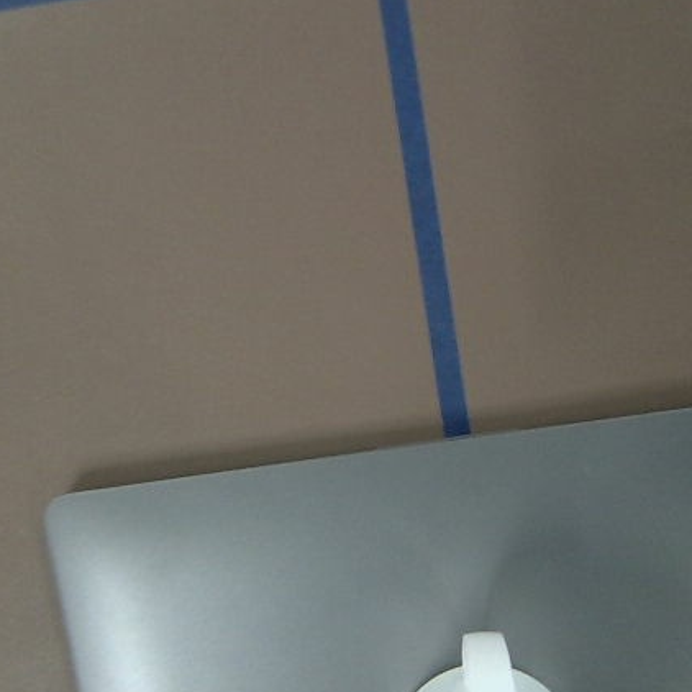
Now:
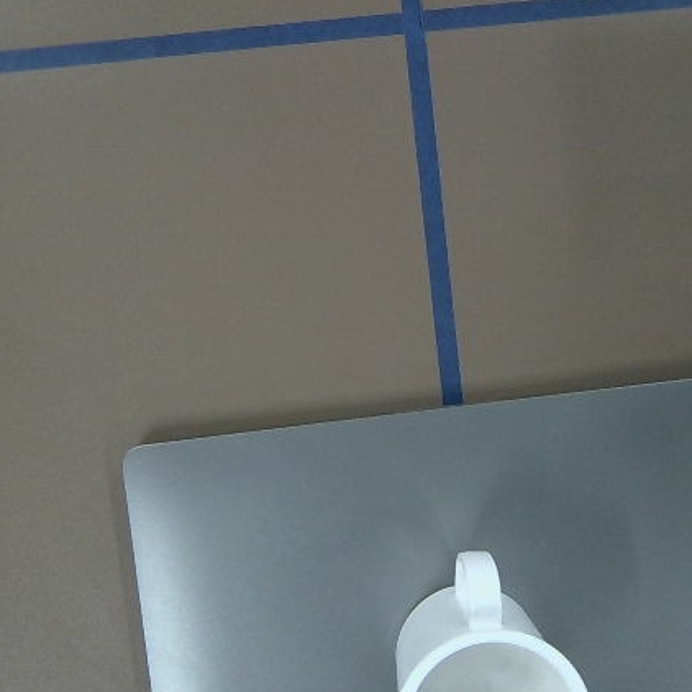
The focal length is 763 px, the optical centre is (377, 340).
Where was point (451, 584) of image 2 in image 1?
[460, 665]
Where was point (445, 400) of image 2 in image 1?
[446, 430]
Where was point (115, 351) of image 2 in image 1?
[30, 380]
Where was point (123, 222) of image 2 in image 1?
[29, 217]
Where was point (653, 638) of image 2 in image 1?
out of view
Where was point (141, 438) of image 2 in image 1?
[71, 483]
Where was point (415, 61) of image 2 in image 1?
out of view
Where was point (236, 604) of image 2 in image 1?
[193, 687]
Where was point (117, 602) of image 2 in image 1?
[52, 683]
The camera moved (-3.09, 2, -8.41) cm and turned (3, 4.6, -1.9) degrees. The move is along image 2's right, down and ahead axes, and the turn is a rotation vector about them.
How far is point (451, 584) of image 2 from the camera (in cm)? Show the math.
In image 1: (460, 665)
Lens distortion: small
Corrected for the turn = (460, 665) rotated by (-3, -4.6, 1.9) degrees = (388, 713)
Disparity in y = 713 - 584 = 129 px
Pixels from centre = 713 - 340 = 373 px
Depth = (focal length * move down - pixels from centre * move ahead) / disparity = (763 * 2 - 373 * (-8.41)) / 129 = (1526 - (-3136.93)) / 129 = 4662.93 / 129 = 36.1 cm
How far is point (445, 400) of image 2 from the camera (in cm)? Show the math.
In image 1: (446, 430)
Lens distortion: small
Corrected for the turn = (446, 430) rotated by (-3, -4.6, 1.9) degrees = (381, 472)
Disparity in y = 472 - 400 = 72 px
Pixels from centre = 472 - 340 = 132 px
Depth = (focal length * move down - pixels from centre * move ahead) / disparity = (763 * 2 - 132 * (-8.41)) / 72 = (1526 - (-1110.12)) / 72 = 2636.12 / 72 = 36.6 cm
